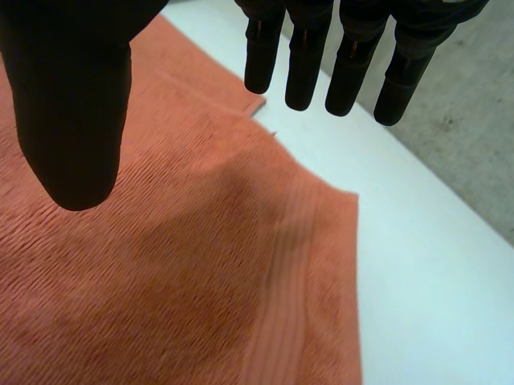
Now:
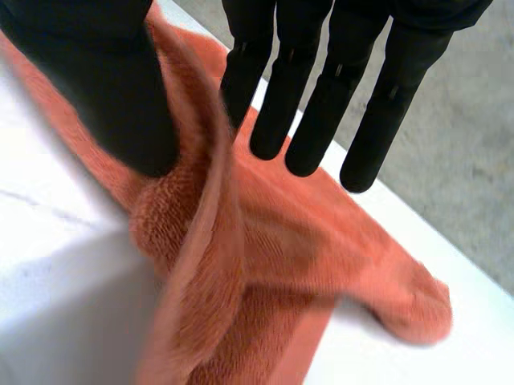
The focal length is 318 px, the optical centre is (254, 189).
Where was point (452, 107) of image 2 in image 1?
out of view
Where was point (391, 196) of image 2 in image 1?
[475, 218]
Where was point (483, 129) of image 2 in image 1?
out of view
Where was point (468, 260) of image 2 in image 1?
out of view
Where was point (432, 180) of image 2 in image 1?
out of view
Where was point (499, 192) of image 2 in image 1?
out of view
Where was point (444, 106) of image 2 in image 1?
out of view
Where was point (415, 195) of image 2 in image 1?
[502, 218]
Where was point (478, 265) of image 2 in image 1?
out of view
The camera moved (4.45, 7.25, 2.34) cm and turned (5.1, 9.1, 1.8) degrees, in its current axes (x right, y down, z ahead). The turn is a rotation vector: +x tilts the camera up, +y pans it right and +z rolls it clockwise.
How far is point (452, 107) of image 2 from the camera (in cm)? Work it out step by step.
In image 1: out of view, so can't triangulate
Depth ≈ 47.4 cm
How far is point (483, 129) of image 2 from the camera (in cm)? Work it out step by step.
In image 1: out of view, so can't triangulate
Depth ≈ 45.9 cm
